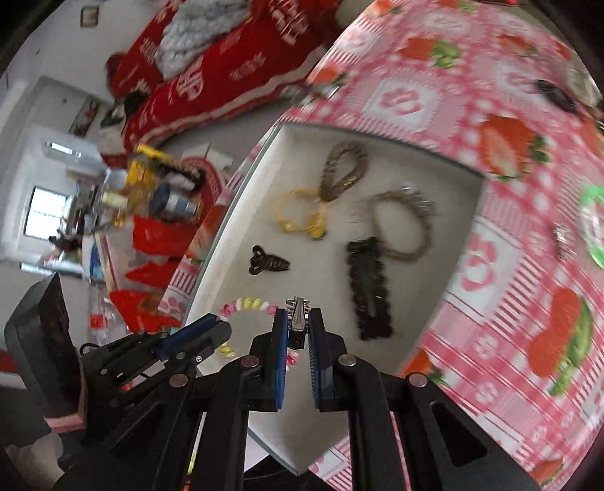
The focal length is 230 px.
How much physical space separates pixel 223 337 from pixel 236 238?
0.119m

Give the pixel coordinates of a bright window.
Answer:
[45, 215]

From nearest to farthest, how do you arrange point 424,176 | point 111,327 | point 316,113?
point 424,176, point 316,113, point 111,327

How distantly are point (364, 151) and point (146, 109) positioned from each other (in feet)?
6.088

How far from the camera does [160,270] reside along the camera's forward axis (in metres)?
0.441

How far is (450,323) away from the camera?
0.143 m

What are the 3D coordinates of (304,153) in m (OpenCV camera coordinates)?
(0.009, -0.113, 0.234)

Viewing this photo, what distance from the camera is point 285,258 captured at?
0.223 m

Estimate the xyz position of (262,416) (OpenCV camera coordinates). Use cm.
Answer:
(-3.6, 16.8, 20.3)

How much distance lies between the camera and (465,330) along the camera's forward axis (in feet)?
0.445

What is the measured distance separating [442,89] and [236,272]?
1.027 feet

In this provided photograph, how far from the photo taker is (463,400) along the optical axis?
122mm

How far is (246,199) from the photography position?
242 millimetres

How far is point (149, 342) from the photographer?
0.504 ft

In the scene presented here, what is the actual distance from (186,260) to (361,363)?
263mm

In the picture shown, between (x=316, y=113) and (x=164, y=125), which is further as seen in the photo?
(x=164, y=125)

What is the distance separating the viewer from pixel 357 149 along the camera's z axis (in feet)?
0.623

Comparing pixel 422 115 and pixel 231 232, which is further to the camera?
pixel 231 232
